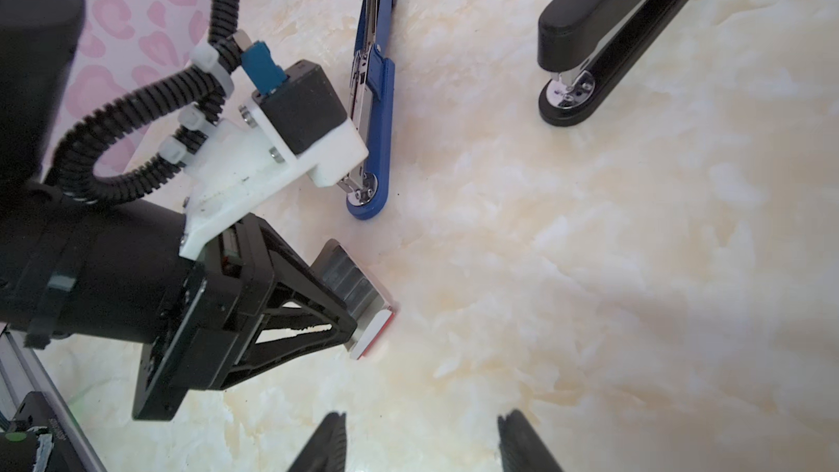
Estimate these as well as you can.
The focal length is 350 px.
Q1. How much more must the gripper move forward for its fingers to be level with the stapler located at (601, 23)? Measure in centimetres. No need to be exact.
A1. About 15 cm

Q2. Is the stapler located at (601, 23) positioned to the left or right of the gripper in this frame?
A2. Right

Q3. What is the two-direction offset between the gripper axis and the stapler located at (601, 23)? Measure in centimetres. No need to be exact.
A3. 10 cm right; 10 cm up

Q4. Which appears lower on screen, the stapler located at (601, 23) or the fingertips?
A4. The fingertips

